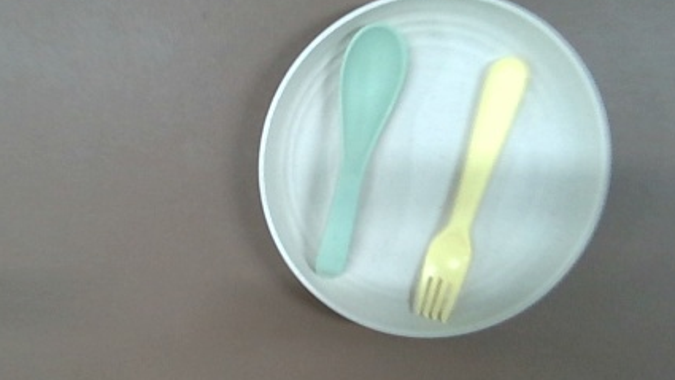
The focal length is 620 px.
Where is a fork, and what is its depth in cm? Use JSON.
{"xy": [448, 253], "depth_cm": 37.8}
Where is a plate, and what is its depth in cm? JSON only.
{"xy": [540, 212], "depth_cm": 37.8}
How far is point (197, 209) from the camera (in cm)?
38.3
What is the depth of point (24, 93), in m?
0.372
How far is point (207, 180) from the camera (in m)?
0.381
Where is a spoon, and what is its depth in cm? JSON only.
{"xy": [375, 62], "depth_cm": 35.4}
